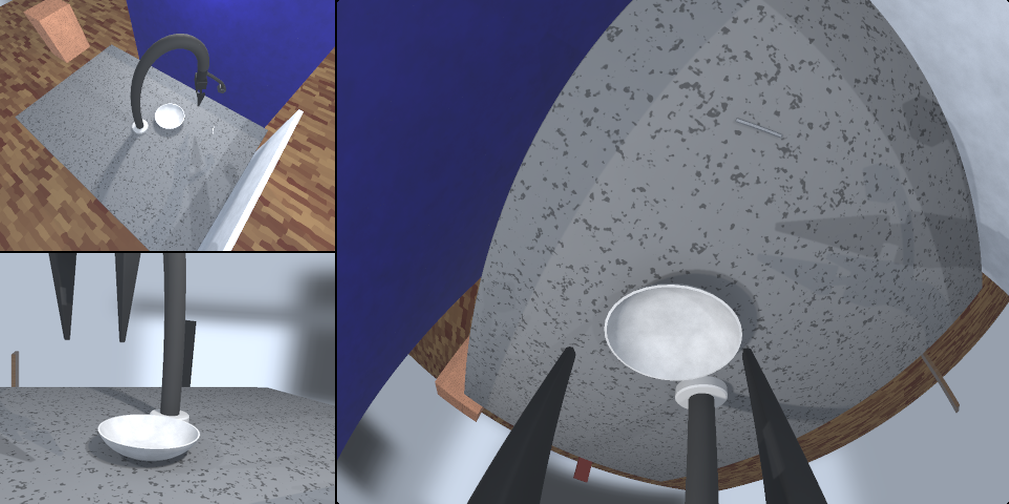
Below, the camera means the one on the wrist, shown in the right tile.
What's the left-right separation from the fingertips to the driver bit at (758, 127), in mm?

87 mm right.

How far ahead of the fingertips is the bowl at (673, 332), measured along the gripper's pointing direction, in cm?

17.6 cm or so.

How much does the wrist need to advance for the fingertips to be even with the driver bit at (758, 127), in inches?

6.7 in more.

